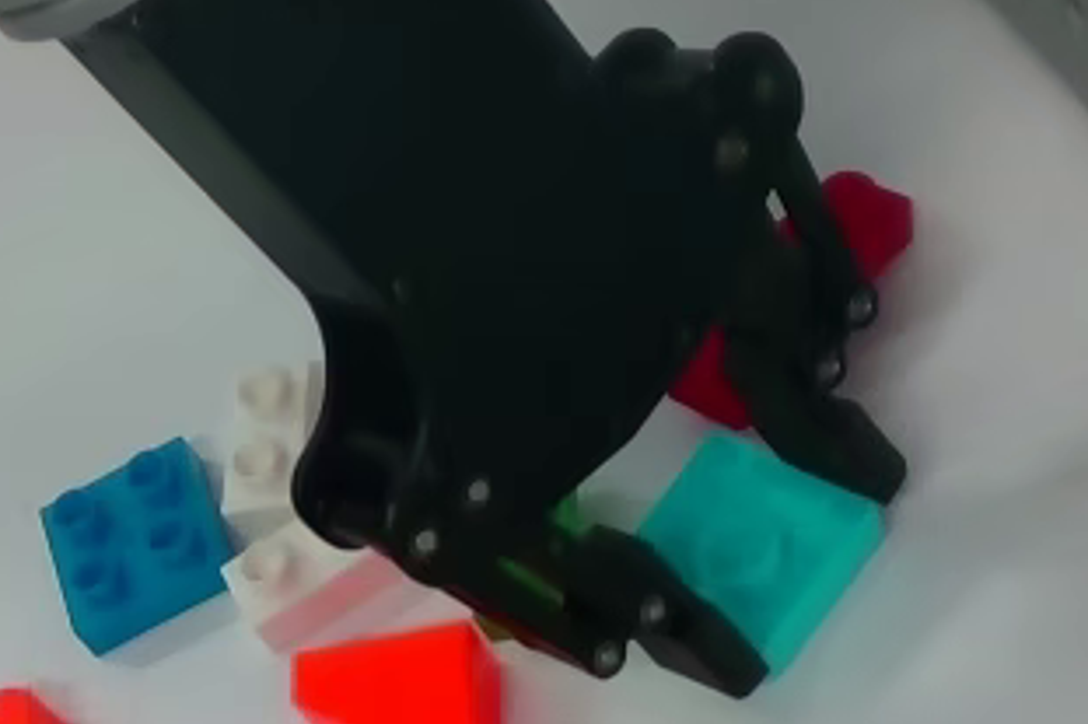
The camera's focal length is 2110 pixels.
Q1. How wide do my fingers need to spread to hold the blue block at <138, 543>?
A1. 1.3 in, roughly.

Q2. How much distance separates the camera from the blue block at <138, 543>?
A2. It's roughly 15.2 in from the lens.

